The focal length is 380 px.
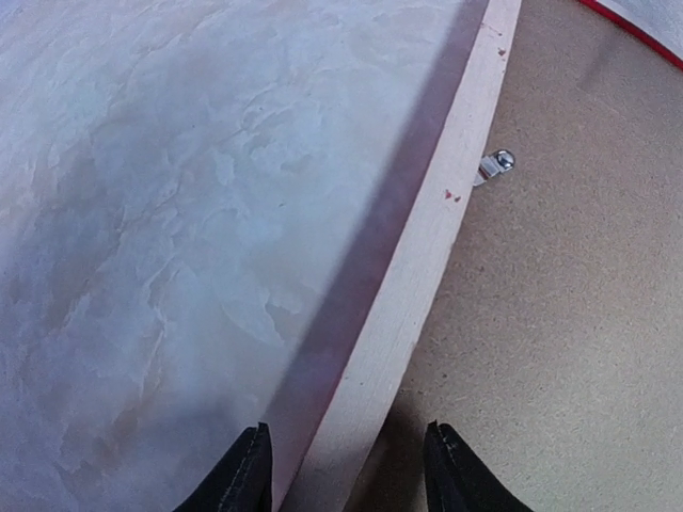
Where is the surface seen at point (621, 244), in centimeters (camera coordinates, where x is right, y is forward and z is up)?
(10.8, 11.8, 0.5)

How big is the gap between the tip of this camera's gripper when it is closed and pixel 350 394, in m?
0.014

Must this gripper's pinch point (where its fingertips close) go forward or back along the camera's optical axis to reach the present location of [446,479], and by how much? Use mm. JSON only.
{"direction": "back", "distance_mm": 20}

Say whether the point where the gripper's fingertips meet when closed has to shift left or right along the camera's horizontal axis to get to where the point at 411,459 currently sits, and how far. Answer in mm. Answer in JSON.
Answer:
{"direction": "right", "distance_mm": 19}

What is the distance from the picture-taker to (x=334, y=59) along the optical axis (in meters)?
0.149

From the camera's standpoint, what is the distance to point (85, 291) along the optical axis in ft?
0.392

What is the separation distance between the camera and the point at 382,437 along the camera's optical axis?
0.328 feet

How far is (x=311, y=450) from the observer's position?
90mm

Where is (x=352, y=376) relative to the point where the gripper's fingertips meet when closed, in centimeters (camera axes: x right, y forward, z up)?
(0.1, 0.3, 1.9)

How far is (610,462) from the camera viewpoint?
0.314 feet

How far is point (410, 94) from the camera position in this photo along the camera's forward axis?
145 millimetres

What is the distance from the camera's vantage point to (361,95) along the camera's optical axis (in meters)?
0.144

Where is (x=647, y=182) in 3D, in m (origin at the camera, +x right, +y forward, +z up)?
(0.134, 0.126, 0.033)

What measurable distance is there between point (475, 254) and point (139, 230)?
119mm

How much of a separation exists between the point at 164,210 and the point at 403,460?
11.7cm

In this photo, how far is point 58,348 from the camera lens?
0.371 feet

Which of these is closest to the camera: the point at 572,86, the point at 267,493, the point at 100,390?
the point at 267,493

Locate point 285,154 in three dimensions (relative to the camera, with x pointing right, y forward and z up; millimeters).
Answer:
(-21, 136, 38)

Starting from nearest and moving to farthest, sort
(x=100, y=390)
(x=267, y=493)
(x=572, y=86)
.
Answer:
(x=267, y=493), (x=100, y=390), (x=572, y=86)

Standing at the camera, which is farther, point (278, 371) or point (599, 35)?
point (599, 35)

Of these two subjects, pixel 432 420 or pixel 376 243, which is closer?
pixel 432 420

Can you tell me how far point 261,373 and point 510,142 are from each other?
0.120m

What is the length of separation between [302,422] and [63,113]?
179 millimetres

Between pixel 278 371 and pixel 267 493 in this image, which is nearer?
pixel 267 493

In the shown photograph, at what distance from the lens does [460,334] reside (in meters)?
0.109

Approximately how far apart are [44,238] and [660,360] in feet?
0.833

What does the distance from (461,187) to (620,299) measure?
75mm
